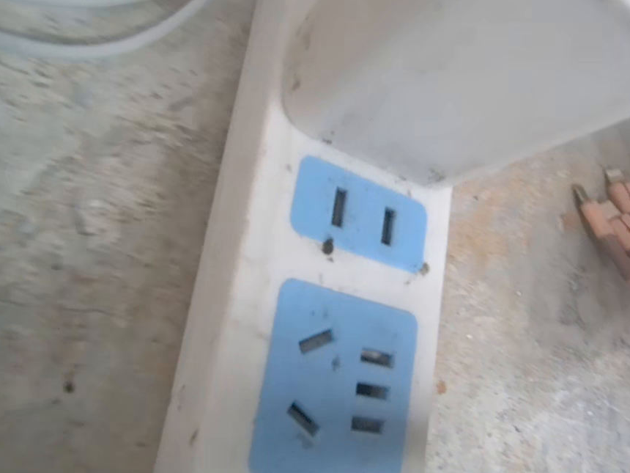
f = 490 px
Suppose an object were set at the exact midpoint of the free five-hole socket seen at 332,391 and the white charger. Would it show up right of the free five-hole socket seen at 332,391 in the image?
Answer: yes
Supposing the image were spun a quarter turn twice, would the free two-pin blue socket seen at 358,226 lie to the left or right of the white charger?
Answer: right
Is the claim 'the white charger is nearer the camera than the free five-hole socket seen at 332,391' false?
Answer: no
